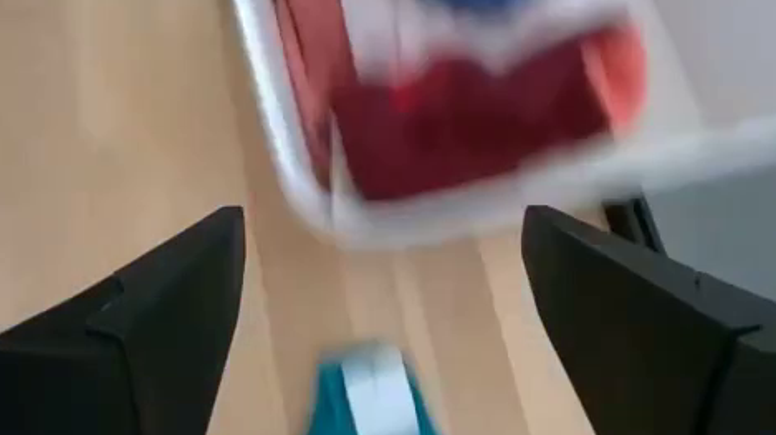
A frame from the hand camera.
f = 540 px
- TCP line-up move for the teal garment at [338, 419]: Left: 0 in / down: 8 in
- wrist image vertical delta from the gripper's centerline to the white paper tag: Down: 7 in
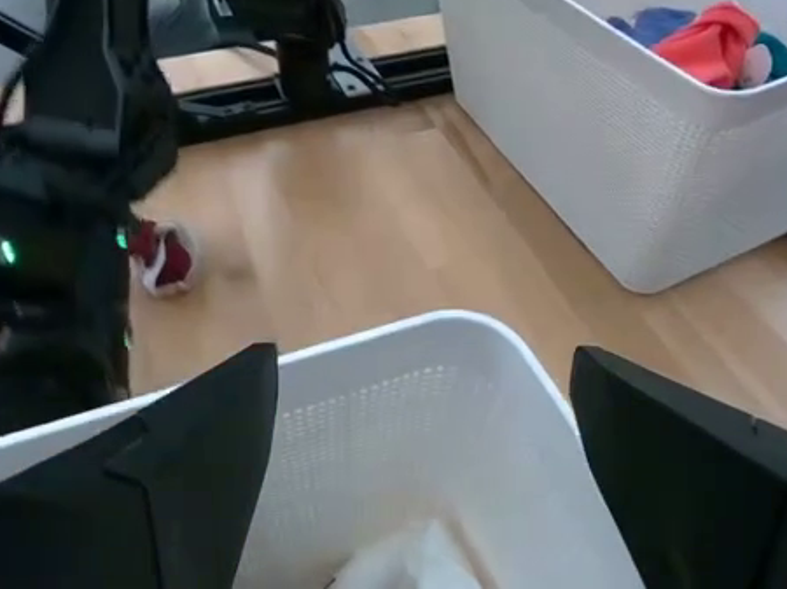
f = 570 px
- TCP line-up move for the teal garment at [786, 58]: Right: 11 in / up: 2 in
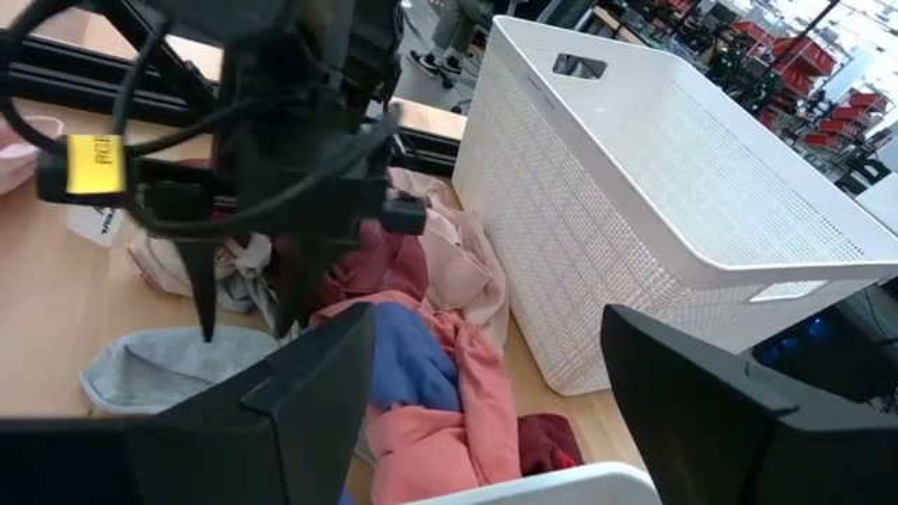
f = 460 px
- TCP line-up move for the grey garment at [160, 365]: Left: 7 in / down: 4 in
